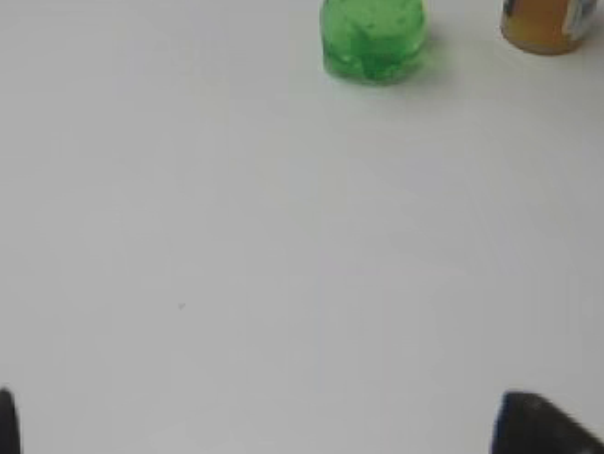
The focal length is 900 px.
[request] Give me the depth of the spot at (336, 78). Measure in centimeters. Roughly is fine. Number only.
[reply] 55
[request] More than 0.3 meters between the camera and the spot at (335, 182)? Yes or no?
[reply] yes
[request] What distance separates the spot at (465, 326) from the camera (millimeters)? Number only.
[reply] 421
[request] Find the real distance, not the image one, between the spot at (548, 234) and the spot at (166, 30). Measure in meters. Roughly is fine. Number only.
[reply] 0.28
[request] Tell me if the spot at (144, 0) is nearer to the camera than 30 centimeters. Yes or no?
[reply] no
